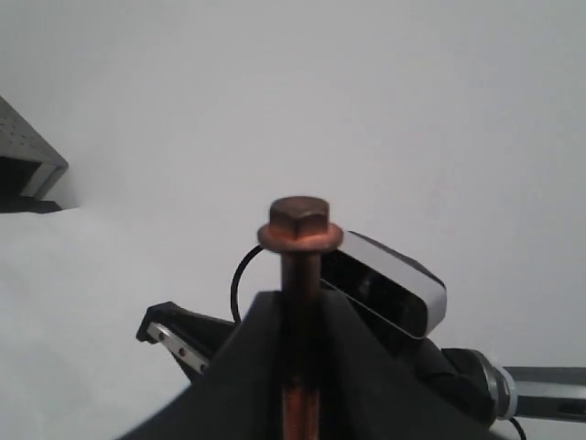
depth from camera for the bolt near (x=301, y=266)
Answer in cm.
9.8 cm
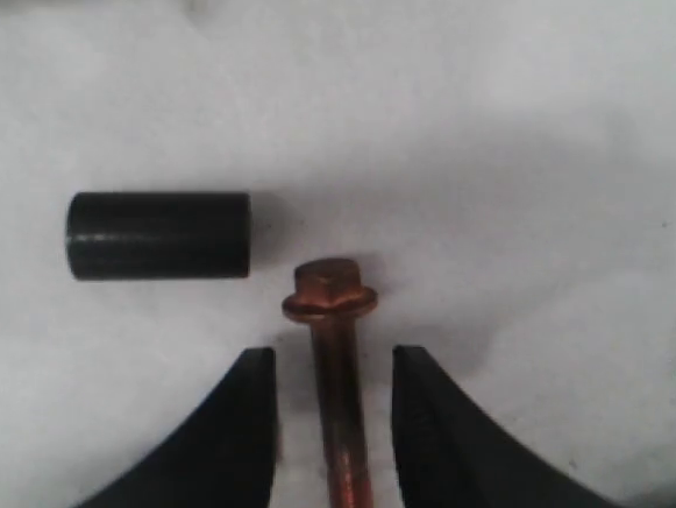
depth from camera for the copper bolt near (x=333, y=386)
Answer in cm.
13.4 cm
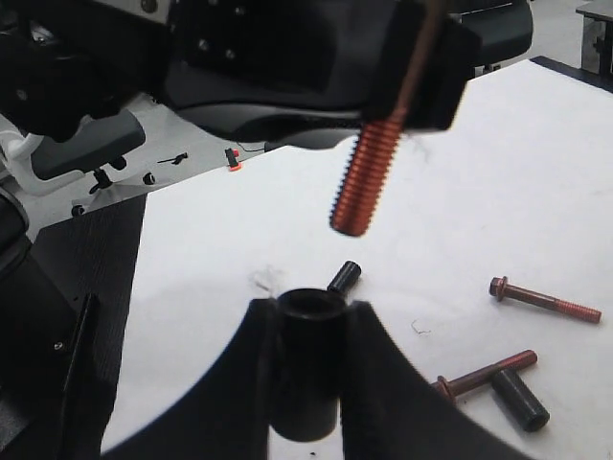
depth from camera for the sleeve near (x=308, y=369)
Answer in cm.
10.7 cm
